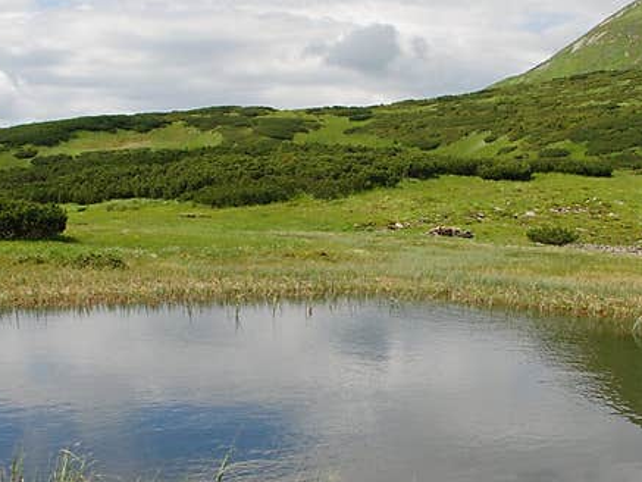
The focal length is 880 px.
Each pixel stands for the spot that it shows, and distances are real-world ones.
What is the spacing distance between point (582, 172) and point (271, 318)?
1836 inches

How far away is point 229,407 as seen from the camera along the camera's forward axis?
1857 centimetres

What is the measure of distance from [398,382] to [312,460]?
258 inches

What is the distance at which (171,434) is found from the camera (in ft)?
54.2

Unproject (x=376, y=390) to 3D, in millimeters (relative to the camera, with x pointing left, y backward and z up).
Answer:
(-1331, -20610, -3549)

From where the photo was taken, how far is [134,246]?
47520mm

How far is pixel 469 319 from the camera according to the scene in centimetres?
3110

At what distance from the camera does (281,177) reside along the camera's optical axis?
71.1 m

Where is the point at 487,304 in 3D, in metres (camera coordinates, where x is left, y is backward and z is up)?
(-6.58, -34.39, -2.53)

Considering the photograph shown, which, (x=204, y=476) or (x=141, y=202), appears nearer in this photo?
(x=204, y=476)

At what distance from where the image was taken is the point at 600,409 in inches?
755

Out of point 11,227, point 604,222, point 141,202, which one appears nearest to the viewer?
point 11,227

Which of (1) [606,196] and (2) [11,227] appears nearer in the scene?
(2) [11,227]

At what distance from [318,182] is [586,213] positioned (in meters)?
20.6

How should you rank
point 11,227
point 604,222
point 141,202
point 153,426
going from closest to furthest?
point 153,426
point 11,227
point 604,222
point 141,202

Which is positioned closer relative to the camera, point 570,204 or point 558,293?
point 558,293

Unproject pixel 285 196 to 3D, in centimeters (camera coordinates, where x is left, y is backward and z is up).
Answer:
(257, -6596, 326)

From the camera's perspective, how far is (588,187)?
210 ft

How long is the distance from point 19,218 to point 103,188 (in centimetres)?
2671

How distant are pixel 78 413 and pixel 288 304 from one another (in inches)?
649

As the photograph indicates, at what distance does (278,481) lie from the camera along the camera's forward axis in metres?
14.1

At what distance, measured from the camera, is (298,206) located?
63492mm

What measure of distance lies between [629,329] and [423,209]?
32814 mm
